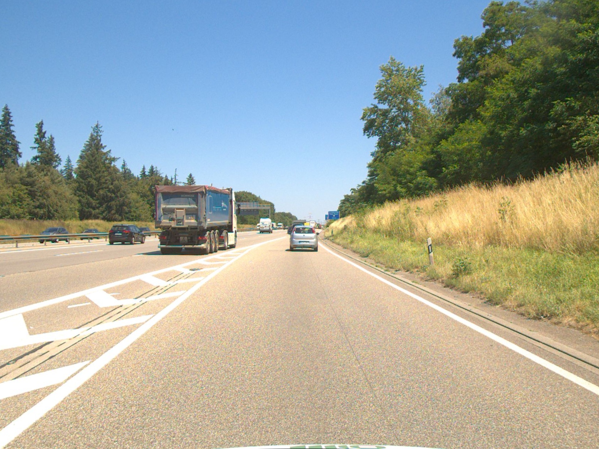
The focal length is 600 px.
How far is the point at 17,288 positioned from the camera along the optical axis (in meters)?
13.6

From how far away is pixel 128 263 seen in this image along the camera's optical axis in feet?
70.2

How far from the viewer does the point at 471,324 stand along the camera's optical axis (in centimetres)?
905

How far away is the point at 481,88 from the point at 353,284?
32.3m

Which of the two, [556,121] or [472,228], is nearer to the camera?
[472,228]

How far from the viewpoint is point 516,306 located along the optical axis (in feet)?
35.2

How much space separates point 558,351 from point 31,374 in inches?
231

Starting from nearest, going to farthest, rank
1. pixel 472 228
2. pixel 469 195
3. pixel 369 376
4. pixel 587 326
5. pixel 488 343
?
pixel 369 376 < pixel 488 343 < pixel 587 326 < pixel 472 228 < pixel 469 195

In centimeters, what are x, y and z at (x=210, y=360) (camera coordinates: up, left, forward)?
(-144, 99, 671)

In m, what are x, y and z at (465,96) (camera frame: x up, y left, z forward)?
(9.29, -12.64, 45.86)

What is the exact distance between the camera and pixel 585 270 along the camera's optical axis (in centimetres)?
1117

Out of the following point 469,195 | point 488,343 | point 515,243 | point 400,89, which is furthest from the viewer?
point 400,89

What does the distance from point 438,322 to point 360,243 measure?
25728mm

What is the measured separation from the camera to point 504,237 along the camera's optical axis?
17.6 meters

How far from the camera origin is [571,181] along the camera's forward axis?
652 inches

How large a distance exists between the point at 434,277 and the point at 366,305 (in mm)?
5914

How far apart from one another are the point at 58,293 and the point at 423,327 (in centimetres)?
788

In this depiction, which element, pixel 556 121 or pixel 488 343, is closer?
pixel 488 343

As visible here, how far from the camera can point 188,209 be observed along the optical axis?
28.8m

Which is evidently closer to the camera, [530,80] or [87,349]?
[87,349]

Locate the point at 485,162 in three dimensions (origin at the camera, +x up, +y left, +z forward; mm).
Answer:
(3313, -10478, 33924)

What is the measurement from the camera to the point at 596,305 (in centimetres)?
841

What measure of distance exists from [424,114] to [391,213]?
109 ft
